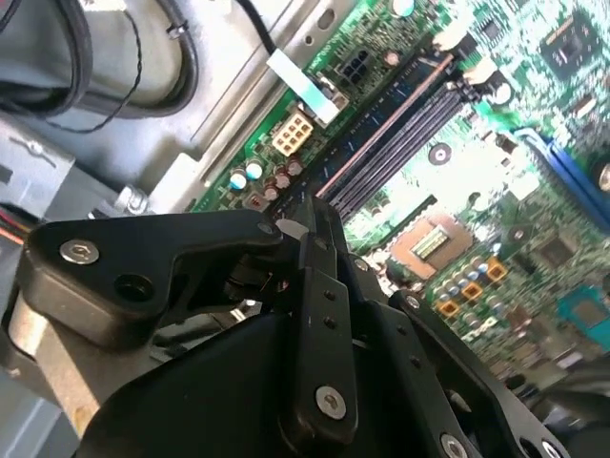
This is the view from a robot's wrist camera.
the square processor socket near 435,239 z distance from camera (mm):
219
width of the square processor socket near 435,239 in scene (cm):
3.9
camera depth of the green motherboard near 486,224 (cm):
21.7
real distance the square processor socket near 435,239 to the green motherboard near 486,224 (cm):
3.1
